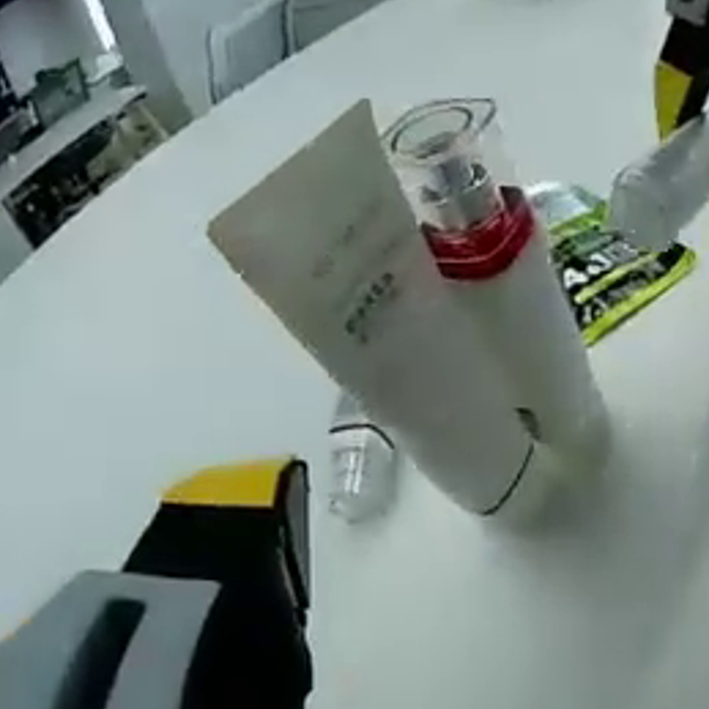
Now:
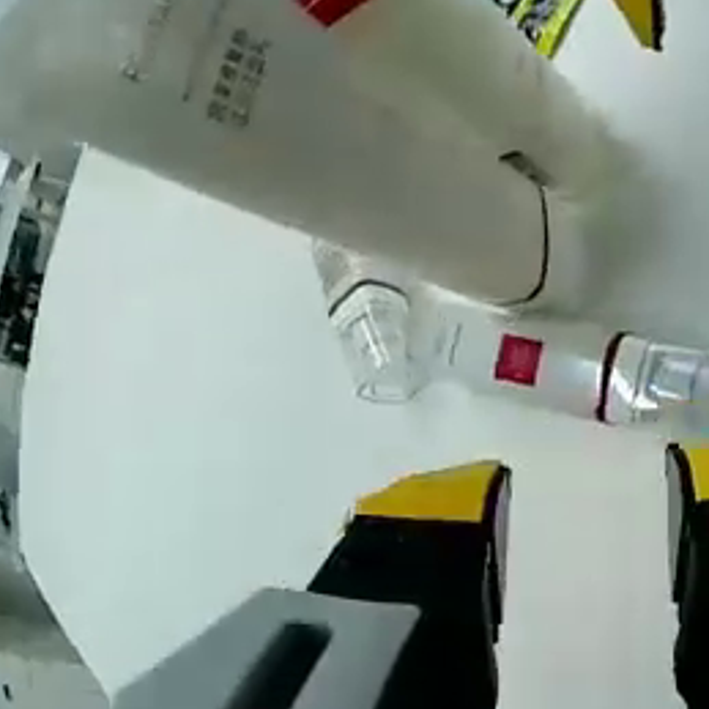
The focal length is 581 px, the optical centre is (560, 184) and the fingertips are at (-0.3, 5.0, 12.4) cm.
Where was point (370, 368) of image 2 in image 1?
[341, 487]
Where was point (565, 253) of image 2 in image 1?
[527, 493]
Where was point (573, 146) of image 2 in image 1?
[570, 420]
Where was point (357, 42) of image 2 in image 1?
[460, 301]
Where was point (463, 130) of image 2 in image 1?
[500, 382]
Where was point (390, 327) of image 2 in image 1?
[369, 465]
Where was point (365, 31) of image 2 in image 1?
[470, 296]
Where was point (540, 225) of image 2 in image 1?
[519, 466]
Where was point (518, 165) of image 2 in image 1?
[525, 418]
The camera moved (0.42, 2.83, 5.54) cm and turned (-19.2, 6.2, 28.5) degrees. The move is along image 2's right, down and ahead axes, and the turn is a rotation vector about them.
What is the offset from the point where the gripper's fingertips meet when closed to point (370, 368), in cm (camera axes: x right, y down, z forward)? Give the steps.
Same point in image 1: (341, 487)
Lens distortion: too large to triangulate
Depth ≈ 20.7 cm
Right of the camera ≈ -7.3 cm
Down from the camera ≈ 7.1 cm
Offset = (right, down, depth) - fingertips = (-7.3, 7.1, 20.7) - (-0.3, 5.0, 12.4) = (-7.0, 2.1, 8.3) cm
Is that point where the fingertips would close? no
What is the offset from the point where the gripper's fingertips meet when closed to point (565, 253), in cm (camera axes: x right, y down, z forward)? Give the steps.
Same point in image 1: (527, 493)
Lens distortion: too large to triangulate
Depth ≈ 19.1 cm
Right of the camera = (x - centre x) · depth / focal length = (565 - 560) · 19.1 / 581 = 0.2 cm
Down from the camera = (y - centre y) · depth / focal length = (253 - 184) · 19.1 / 581 = 2.3 cm
Offset = (right, down, depth) - fingertips = (0.2, 2.3, 19.1) - (-0.3, 5.0, 12.4) = (0.5, -2.7, 6.7) cm
Is that point where the fingertips would close? no
